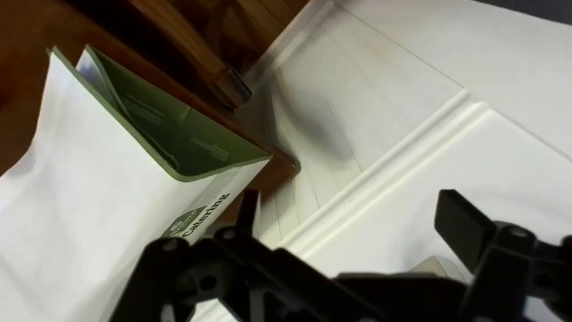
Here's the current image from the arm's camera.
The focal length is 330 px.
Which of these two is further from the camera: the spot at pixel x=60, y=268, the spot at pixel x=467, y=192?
Depth comparison of the spot at pixel x=60, y=268 and the spot at pixel x=467, y=192: the farther is the spot at pixel x=60, y=268.
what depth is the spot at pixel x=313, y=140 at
In camera coordinates, the spot at pixel x=313, y=140 has a depth of 63.3 cm.
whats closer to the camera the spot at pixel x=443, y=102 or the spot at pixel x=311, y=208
Between the spot at pixel x=443, y=102 and the spot at pixel x=311, y=208, the lens is nearest to the spot at pixel x=443, y=102.
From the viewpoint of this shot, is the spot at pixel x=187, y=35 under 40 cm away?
yes
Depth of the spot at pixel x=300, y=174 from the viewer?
From the lens, the spot at pixel x=300, y=174 is about 60.4 cm away.
